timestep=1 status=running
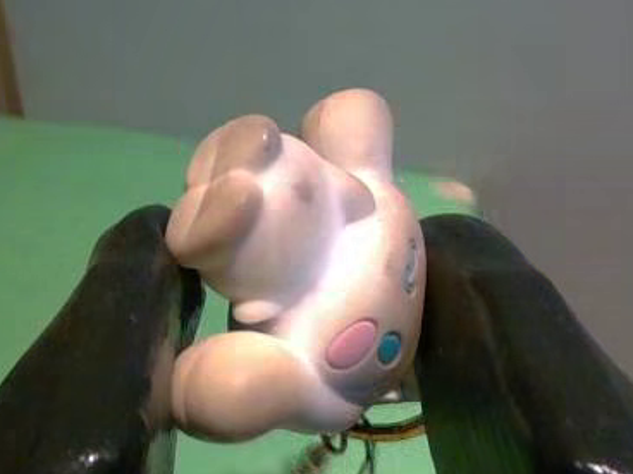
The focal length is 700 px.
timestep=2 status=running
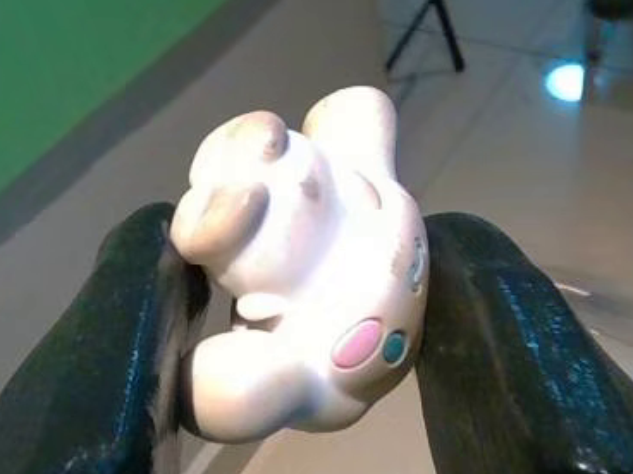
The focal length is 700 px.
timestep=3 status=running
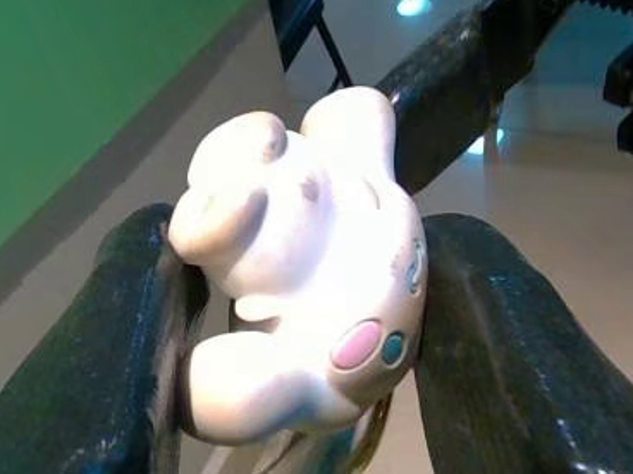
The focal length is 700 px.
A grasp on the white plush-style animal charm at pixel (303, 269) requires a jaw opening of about 3 cm.
